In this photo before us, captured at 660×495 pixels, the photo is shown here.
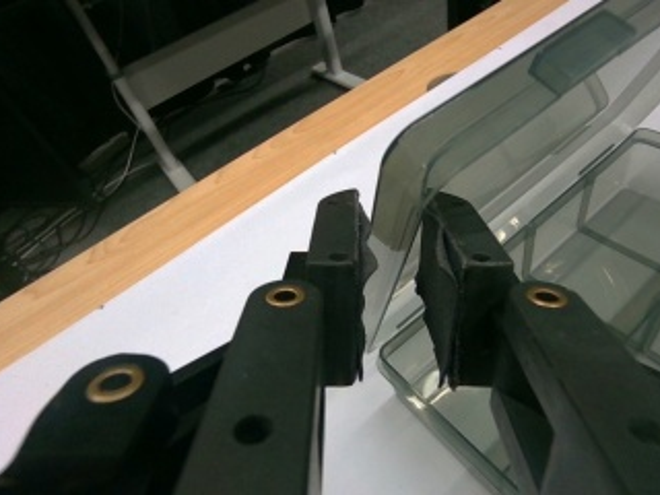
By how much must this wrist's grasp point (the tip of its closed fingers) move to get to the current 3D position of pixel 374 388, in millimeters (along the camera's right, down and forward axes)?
(4, 67, 108)

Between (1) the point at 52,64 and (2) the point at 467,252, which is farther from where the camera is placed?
(1) the point at 52,64

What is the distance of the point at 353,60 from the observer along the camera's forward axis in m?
1.910

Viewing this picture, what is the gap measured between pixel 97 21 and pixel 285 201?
140.3 centimetres

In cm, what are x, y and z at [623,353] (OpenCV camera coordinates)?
(4.2, 1.5, 6.0)

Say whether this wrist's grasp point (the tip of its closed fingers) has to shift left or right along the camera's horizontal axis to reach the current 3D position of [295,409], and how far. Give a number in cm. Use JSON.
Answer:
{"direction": "left", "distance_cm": 2.2}

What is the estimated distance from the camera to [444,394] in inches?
8.07

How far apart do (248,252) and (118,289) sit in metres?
0.112

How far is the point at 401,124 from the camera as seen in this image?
0.366m

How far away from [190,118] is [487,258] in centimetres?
204.0

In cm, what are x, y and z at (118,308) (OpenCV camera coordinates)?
(-13.7, 4.0, 30.1)

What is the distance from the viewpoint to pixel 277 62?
84.42 inches

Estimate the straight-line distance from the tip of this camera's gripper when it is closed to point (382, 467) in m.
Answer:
0.125

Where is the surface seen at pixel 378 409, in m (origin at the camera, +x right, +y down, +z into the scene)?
(0.023, 0.077, 0.211)

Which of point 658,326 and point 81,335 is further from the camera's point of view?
point 81,335

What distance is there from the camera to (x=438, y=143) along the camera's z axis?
0.097 metres

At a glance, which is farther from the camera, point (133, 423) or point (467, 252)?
point (467, 252)

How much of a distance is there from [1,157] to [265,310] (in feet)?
5.292

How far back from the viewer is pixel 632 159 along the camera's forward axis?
0.241 meters

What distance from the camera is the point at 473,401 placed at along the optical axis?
0.654ft

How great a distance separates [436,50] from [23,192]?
1470mm

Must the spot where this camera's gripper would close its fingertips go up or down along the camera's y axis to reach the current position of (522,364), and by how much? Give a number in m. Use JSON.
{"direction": "down", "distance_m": 0.017}

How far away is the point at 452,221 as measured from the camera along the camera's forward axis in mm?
94

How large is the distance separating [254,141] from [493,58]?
1.388 meters

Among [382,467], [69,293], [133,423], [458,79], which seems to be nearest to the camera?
[133,423]

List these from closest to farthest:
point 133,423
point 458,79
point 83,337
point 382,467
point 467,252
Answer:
point 133,423
point 467,252
point 382,467
point 83,337
point 458,79

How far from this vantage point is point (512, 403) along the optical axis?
7.8 centimetres
